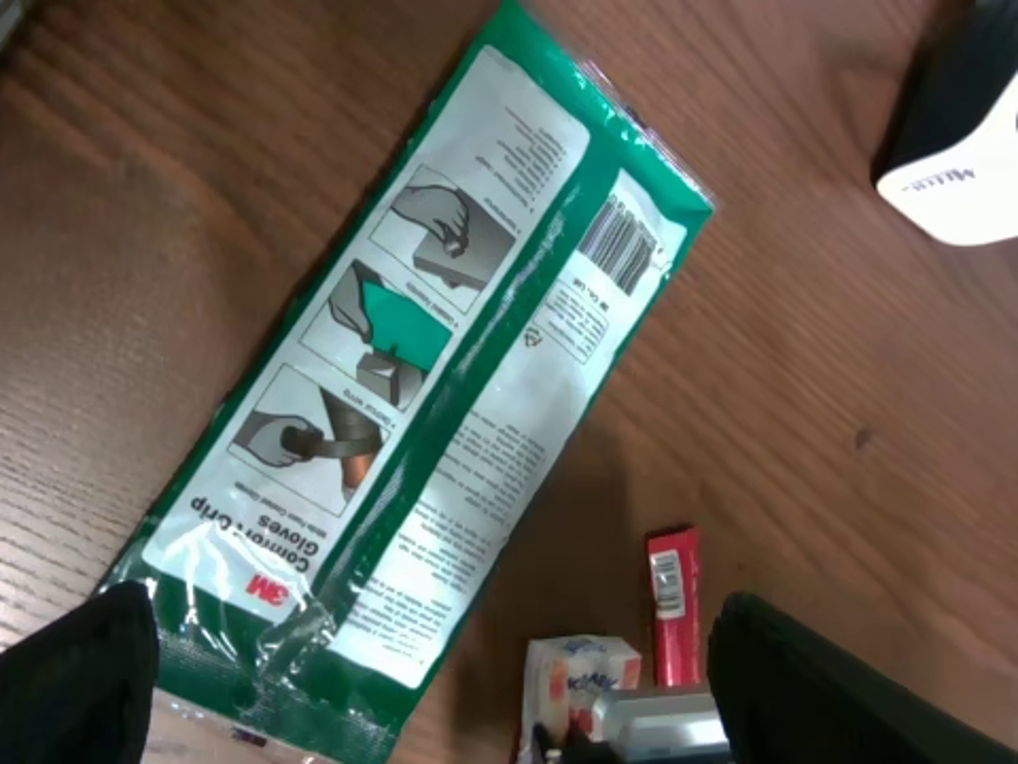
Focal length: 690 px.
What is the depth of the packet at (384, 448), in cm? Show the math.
Actual size ≈ 30.2 cm
Edges: (217, 713), (608, 94)
Size in pixels = √((608 - 217)² + (713 - 94)²) = 732 px
Depth = focal length × actual size / size in pixels = 690 × 30.2 / 732 = 28.5 cm
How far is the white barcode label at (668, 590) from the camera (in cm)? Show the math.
Actual size ≈ 3.3 cm
Edges: (664, 553), (672, 618)
Size in pixels = √((672 - 664)² + (618 - 553)²) = 65 px
Depth = focal length × actual size / size in pixels = 690 × 3.3 / 65 = 35.0 cm
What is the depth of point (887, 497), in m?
0.410
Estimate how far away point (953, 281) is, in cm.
41.7
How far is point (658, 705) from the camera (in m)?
0.207
